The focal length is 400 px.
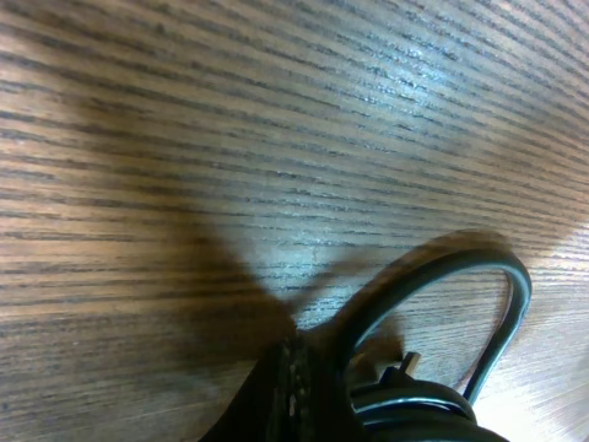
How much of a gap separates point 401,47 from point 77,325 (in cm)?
7.1

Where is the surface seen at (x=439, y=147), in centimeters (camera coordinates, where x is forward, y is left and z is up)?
(8.3, -3.0, 1.5)

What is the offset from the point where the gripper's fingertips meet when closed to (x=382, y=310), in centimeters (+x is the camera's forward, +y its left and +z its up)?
(0.8, -2.3, 1.1)

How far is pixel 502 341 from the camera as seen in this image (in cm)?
16.1

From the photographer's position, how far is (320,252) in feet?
0.275

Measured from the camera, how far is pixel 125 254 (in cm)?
6.3

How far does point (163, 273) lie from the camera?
68 millimetres

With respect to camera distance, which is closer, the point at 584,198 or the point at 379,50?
the point at 379,50

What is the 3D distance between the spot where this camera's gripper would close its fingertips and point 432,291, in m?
0.047

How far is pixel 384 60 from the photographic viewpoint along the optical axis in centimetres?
6.5

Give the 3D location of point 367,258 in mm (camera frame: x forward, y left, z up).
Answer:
(93, -17, -9)

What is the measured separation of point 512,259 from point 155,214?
0.111 meters

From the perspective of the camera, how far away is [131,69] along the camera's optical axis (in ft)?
0.161

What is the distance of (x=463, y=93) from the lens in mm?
78

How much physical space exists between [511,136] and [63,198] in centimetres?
9.2

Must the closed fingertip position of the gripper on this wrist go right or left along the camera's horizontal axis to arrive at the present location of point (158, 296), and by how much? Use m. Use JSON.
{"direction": "left", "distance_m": 0.024}

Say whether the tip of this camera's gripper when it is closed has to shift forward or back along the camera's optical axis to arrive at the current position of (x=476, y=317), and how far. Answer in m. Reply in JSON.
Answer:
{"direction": "forward", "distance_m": 0.047}

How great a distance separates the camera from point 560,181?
11.6 centimetres

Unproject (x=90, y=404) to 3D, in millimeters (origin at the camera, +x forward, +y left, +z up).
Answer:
(77, 40, -36)

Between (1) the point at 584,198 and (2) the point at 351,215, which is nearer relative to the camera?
(2) the point at 351,215

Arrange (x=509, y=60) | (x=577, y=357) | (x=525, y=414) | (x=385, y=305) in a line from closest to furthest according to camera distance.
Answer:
1. (x=509, y=60)
2. (x=385, y=305)
3. (x=577, y=357)
4. (x=525, y=414)

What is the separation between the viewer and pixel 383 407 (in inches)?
4.36

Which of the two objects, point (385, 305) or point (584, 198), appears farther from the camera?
point (584, 198)

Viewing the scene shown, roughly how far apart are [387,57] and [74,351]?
2.86 inches

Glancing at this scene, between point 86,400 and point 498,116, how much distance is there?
103 mm

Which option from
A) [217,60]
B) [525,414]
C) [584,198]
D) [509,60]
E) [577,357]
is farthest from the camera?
[525,414]
